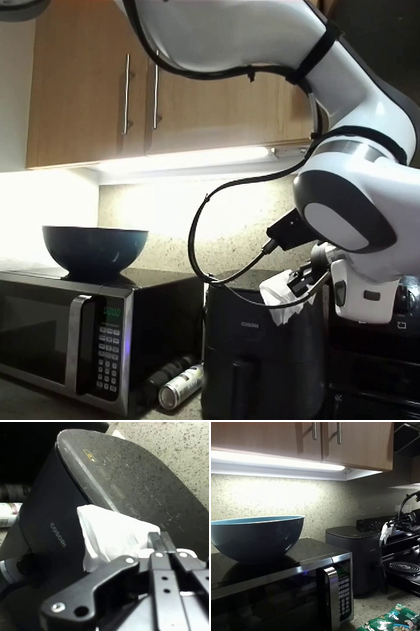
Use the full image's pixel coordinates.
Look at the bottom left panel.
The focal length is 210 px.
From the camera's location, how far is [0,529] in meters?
0.49

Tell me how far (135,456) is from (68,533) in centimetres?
19.9

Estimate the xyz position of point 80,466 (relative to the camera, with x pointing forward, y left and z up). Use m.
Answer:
(0.256, 0.028, 0.071)

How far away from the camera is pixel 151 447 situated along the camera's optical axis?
485 mm

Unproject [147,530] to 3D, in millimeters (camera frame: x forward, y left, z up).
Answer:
(164, -33, -3)

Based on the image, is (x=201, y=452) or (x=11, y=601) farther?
(x=201, y=452)

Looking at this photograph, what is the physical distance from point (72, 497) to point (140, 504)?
0.09 metres

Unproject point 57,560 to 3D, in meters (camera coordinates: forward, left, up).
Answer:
(0.272, 0.058, -0.043)

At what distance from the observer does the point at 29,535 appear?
311 mm

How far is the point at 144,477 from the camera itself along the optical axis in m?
0.33

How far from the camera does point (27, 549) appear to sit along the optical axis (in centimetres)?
31.1

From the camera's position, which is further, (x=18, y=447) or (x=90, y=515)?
(x=18, y=447)

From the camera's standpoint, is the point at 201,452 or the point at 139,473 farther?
the point at 201,452

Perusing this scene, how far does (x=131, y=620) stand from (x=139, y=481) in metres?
0.26

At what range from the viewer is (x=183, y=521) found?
30.1cm

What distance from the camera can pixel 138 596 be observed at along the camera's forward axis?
11.9 centimetres

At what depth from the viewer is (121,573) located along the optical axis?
108 millimetres

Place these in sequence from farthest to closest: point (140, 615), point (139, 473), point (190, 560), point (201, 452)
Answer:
1. point (201, 452)
2. point (139, 473)
3. point (190, 560)
4. point (140, 615)

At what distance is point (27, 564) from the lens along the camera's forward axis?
0.947 feet

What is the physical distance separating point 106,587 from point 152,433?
460 mm

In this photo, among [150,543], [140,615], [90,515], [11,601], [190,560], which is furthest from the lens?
[11,601]

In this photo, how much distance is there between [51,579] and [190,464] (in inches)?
13.69

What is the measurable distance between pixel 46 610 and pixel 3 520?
428 mm
